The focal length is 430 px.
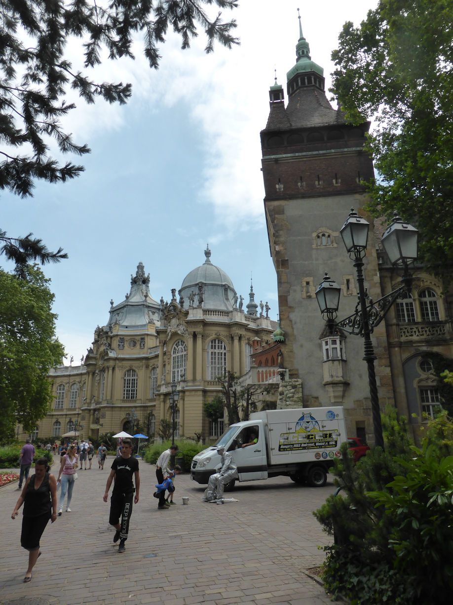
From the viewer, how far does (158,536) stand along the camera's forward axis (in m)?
8.00

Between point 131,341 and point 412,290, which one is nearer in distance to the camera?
point 412,290

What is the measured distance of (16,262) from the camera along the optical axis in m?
6.04

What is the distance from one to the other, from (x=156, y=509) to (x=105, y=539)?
3.42 metres

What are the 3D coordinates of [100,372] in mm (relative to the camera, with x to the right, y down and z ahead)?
(-18135, 10043, 62406)

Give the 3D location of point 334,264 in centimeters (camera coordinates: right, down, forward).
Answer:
(554, -196, 2219)

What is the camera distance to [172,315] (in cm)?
4753

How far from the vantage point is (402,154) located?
16.7 m

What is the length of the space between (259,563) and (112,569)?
2041 millimetres

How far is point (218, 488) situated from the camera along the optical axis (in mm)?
12047

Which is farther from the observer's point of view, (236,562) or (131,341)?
(131,341)

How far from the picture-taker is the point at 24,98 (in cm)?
611

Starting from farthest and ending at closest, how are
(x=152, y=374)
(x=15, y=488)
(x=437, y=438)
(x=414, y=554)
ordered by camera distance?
(x=152, y=374), (x=15, y=488), (x=437, y=438), (x=414, y=554)

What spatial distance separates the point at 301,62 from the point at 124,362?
141 feet

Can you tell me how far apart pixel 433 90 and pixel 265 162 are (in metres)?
10.4

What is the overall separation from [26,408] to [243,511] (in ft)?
77.7

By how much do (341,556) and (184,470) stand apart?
18406 millimetres

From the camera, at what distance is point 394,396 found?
20.6 metres

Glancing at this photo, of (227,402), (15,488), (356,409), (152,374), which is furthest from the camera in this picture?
(152,374)

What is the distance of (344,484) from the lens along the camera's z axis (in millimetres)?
4867

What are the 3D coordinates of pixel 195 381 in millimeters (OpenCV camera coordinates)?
(-3123, 7971, 43938)

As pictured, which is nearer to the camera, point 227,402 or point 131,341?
point 227,402

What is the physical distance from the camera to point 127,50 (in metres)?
6.29
